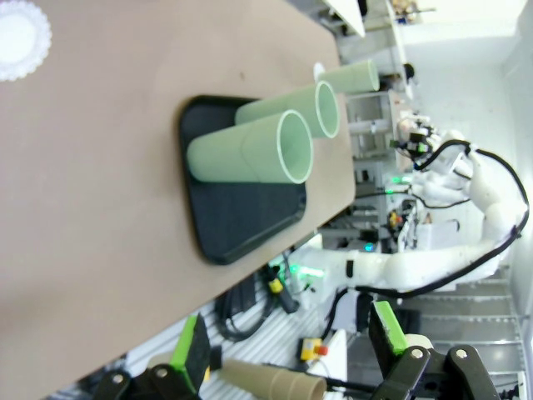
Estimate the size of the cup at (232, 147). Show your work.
Real size ≈ 17.0 cm
Endpoints: (188, 147), (311, 147)
Apparent size = 311 - 188 = 123 px
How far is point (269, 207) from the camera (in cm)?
58.2
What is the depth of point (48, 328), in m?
0.242
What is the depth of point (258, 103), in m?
0.477
